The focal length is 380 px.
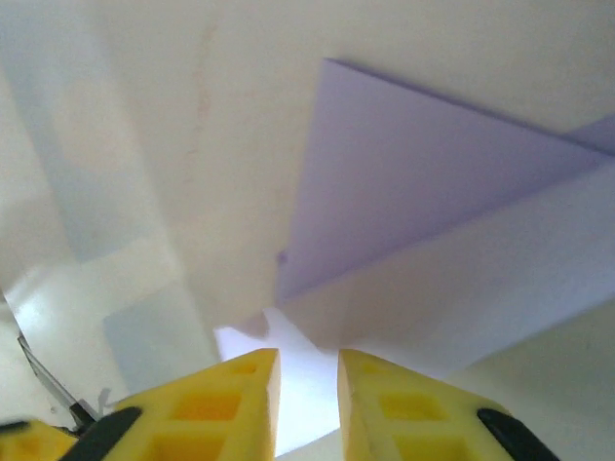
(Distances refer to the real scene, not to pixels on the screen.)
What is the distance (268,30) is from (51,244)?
272mm

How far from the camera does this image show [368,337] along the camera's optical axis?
11.0 centimetres

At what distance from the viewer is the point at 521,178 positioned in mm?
70

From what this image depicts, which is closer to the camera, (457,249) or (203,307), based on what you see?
(457,249)

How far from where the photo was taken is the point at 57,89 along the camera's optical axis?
177 mm

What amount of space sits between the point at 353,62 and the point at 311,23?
14 mm

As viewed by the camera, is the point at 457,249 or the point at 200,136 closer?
the point at 457,249

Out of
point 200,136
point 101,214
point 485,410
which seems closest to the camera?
point 485,410

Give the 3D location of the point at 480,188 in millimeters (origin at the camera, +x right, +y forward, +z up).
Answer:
(34, 75, 8)

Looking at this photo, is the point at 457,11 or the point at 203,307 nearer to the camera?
the point at 457,11

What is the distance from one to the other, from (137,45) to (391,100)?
0.310 feet

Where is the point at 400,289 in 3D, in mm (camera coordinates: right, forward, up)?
(23, 97, -15)

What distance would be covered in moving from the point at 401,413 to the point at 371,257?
38 mm

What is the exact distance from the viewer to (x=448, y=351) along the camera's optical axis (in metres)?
0.095

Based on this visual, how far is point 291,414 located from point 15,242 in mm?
351

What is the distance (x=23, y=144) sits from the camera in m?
0.237

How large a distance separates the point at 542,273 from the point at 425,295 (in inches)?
1.04

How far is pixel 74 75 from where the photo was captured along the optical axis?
0.162 m

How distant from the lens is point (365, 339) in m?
0.112

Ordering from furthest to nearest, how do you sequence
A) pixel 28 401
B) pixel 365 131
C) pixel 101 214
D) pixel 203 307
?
1. pixel 28 401
2. pixel 101 214
3. pixel 203 307
4. pixel 365 131

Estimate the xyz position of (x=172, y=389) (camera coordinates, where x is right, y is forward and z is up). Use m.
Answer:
(-0.025, 0.071, -0.030)

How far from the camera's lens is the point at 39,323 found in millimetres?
450

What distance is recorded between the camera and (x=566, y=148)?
64 mm
